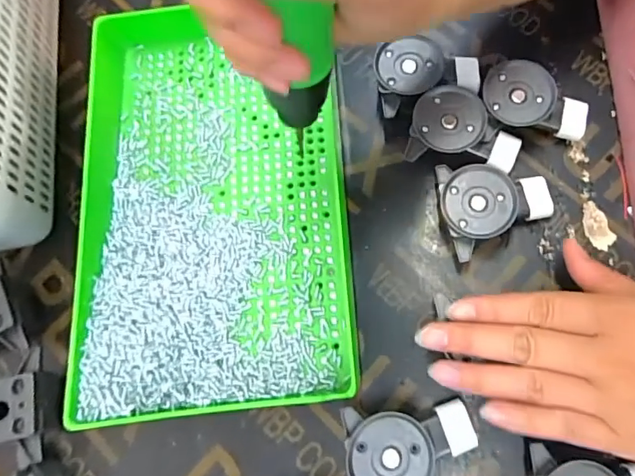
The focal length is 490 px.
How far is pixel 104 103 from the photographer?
1.109 feet

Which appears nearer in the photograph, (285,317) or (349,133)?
(285,317)

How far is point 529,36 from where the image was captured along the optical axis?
307mm

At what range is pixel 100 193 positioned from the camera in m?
0.32

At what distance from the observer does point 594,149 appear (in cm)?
28.1

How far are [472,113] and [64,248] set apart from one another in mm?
270

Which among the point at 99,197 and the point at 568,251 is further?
the point at 99,197

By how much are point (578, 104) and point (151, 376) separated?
0.957ft

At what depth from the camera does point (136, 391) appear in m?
0.28

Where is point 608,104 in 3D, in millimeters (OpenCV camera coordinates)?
(187, -87, 283)

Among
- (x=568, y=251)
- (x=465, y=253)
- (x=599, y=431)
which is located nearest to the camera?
(x=599, y=431)

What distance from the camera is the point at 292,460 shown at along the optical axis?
0.28 meters

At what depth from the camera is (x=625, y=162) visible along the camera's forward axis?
0.27 meters

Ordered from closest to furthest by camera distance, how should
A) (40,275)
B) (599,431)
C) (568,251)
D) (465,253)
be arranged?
(599,431)
(568,251)
(465,253)
(40,275)

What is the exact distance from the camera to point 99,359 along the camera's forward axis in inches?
11.02

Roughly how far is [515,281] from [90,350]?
23.5 centimetres

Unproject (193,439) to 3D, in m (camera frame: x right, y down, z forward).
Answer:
(-0.067, 0.113, 0.296)

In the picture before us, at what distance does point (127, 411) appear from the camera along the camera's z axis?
0.27 metres

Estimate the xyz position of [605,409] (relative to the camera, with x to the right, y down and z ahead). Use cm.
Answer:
(12.9, 7.7, 20.1)

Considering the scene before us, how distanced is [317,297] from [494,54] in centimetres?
19.9

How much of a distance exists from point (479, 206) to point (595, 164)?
0.09 metres

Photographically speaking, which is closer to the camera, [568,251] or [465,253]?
[568,251]

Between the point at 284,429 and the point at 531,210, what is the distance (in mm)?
190
